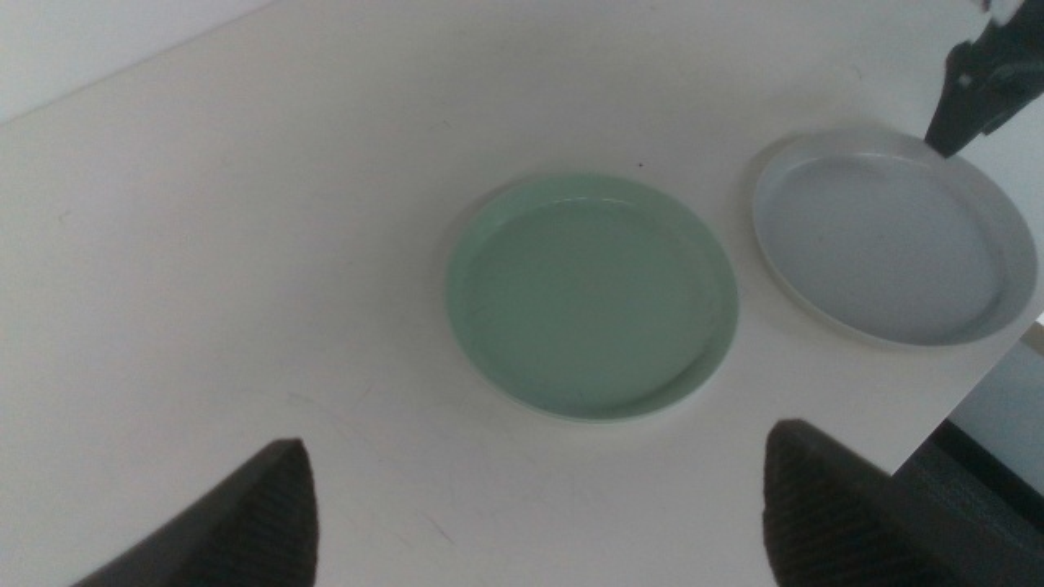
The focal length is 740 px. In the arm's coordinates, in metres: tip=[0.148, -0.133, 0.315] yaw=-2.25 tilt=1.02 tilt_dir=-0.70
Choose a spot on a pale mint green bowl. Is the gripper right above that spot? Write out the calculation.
Pale mint green bowl: at (592, 302)
Spot straight below the gripper: below the image
Offset right in the image ≈ 0.046 m
Offset up in the image ≈ 0.223 m
Image right, in the arm's axes = (cos(yaw), sin(yaw)) = (cos(-2.25), sin(-2.25)) = (-0.628, -0.778)
Image up, in the arm's axes = (-sin(yaw), cos(yaw)) = (0.778, -0.628)
Move = offset right × image right + offset up × image up = 0.046 × (-0.628, -0.778) + 0.223 × (0.778, -0.628) = (0.145, -0.176) m
Goal = tip + move = (0.148, -0.133) + (0.145, -0.176) = (0.293, -0.309) m
Distance to move = √(0.145² + (-0.176)²) = 0.228 m
Lined up (within 0.02 m)? 0.228 ≥ 0.02, so no
